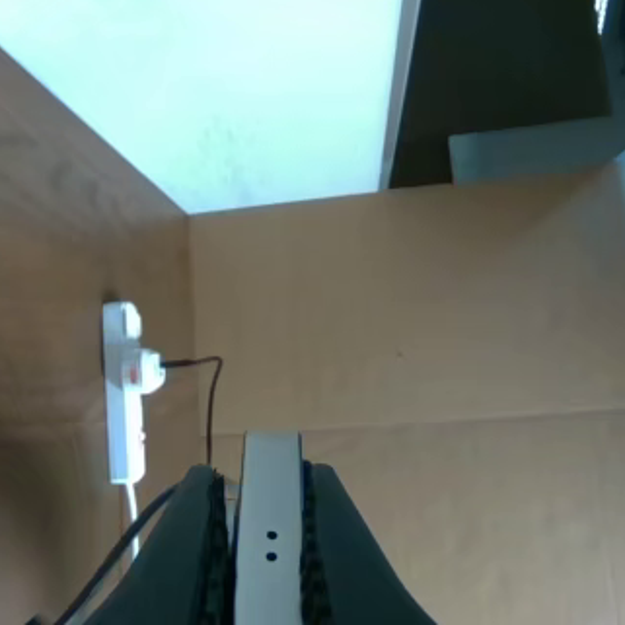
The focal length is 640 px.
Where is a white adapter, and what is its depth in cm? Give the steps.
Location: (131, 363)
Edges: (131, 303), (139, 480)
Span in the image = sqrt((139 - 131)^2 + (480 - 303)^2) = 177 px
True span: about 20.7 cm
Distance = focal length * true span / span in the image = 640 * 20.7 / 177 = 74.8 cm
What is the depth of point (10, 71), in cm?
57.1
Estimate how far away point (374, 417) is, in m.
1.07
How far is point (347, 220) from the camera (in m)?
1.13
